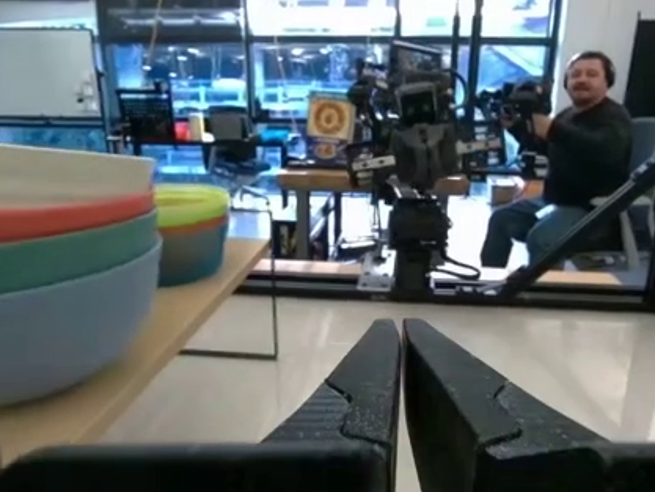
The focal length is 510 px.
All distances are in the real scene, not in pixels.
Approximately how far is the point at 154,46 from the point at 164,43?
96mm

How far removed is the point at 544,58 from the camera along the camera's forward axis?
4.438 metres

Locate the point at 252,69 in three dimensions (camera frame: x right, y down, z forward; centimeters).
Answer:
(-66.3, -155.6, 455.7)

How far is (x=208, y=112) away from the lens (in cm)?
449.6

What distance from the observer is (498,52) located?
451.7 cm

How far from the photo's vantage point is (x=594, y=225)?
0.724 metres

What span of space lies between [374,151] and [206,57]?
4380 mm

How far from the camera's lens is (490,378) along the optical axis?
0.249 feet

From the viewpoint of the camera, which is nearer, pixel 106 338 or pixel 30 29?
pixel 106 338

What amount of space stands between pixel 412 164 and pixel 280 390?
0.973 feet

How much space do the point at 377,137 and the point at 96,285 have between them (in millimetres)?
470

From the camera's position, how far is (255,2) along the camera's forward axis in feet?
14.719

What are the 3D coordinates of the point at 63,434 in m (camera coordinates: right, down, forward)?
(-0.126, 0.090, 0.246)

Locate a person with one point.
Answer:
(583, 129)

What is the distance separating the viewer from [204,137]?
452.2cm

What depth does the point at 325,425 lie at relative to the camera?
6.2 cm

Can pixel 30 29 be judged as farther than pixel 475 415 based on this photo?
Yes

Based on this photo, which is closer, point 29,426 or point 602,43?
point 29,426
